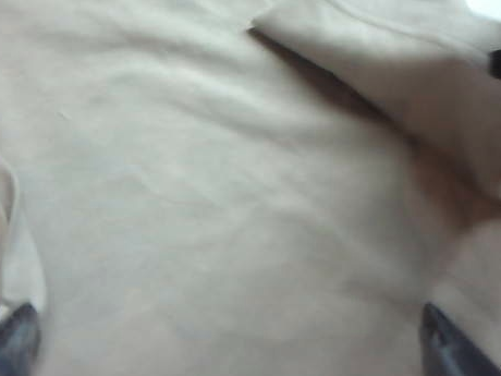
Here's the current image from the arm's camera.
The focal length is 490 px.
the T-shirt at pixel <188, 166> left-right relation to gripper:
left
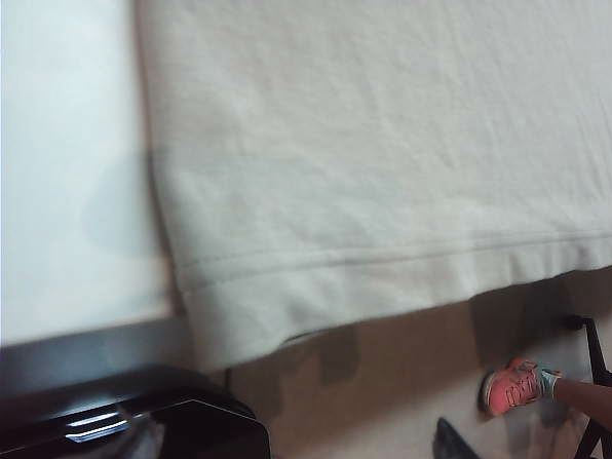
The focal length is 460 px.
the large wrinkled light-beige cloth T-shirt at pixel <412, 155> left-right relation to gripper:
right
